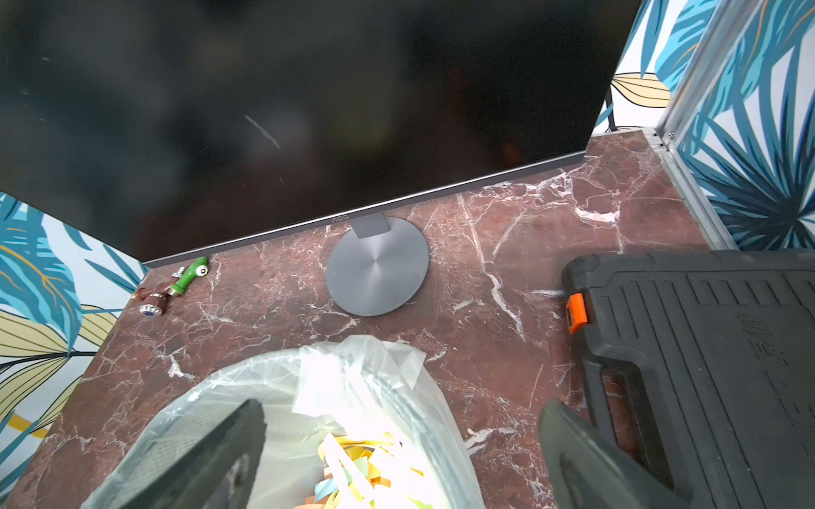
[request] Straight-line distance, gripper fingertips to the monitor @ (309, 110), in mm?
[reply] ~248 millimeters.
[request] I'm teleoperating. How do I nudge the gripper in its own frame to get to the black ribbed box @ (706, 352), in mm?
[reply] Right: 312 millimeters, then down: 131 millimeters, then forward: 159 millimeters.
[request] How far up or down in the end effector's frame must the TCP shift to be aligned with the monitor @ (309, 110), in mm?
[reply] Up: 78 millimeters.
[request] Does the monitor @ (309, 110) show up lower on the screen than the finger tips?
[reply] No.
